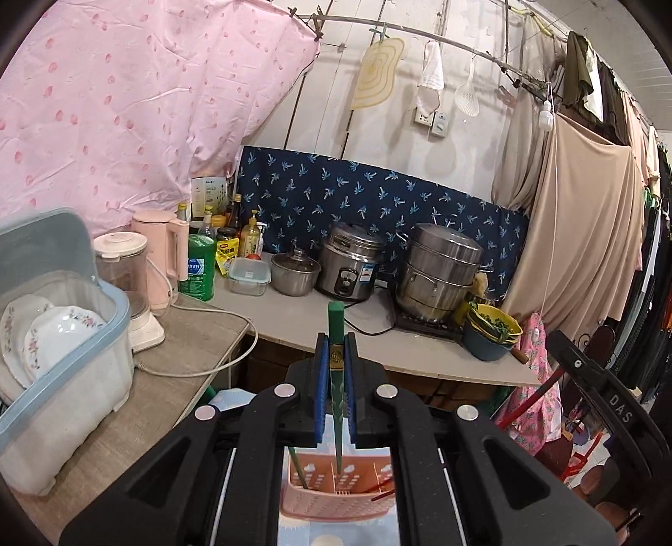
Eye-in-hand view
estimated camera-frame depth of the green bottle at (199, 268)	68 cm
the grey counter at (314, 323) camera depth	80 cm
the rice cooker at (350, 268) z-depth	93 cm
